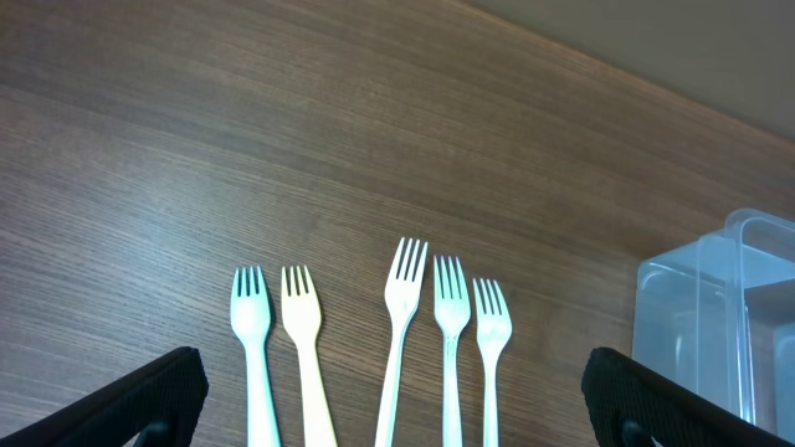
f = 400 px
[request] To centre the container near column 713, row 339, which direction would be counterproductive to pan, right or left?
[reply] Left
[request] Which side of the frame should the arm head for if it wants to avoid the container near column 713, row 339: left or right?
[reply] Left
